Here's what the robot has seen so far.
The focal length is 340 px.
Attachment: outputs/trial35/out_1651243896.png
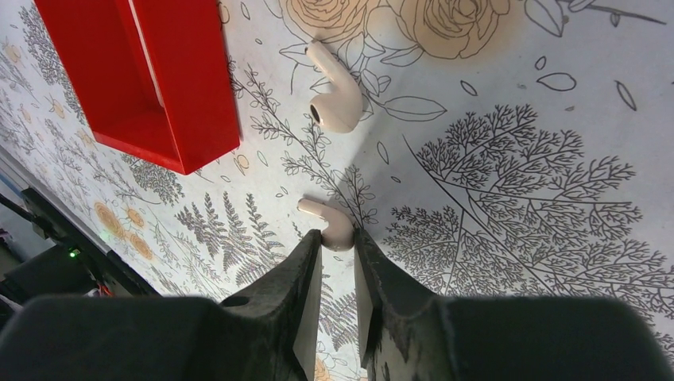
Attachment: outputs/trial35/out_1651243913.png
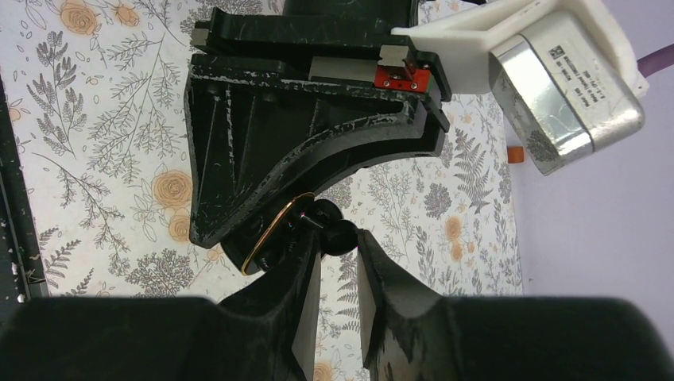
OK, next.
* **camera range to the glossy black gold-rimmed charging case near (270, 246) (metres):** 0.161
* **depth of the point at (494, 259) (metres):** 0.635
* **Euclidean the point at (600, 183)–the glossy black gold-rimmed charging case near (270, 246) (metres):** 0.613
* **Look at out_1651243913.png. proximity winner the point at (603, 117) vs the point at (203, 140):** point at (603, 117)
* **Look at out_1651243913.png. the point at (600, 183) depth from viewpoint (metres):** 0.562
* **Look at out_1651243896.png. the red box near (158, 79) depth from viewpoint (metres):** 0.116
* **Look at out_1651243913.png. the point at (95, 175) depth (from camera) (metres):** 0.317
